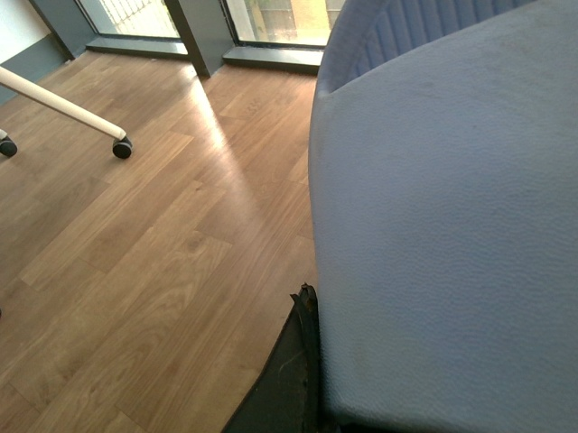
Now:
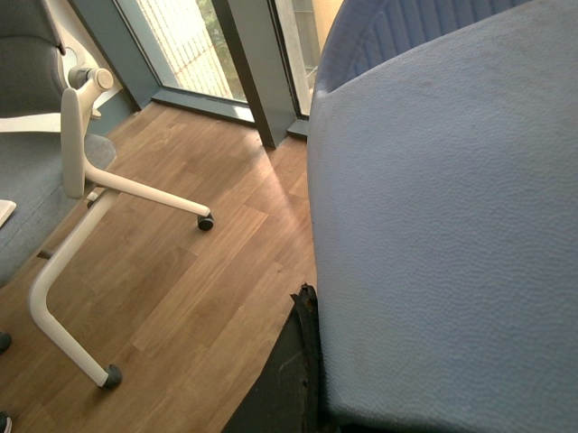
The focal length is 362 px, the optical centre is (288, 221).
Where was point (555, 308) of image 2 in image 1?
on the gripper
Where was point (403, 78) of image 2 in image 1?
on the gripper
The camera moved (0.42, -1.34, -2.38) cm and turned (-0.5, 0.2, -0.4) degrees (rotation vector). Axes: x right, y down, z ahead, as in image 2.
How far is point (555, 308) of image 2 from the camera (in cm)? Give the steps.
In image 1: it moves with the camera, so can't triangulate
Depth by eye ≈ 6.1 cm
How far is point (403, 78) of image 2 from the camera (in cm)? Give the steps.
In image 1: it moves with the camera, so can't triangulate
Depth by eye ≈ 7.1 cm
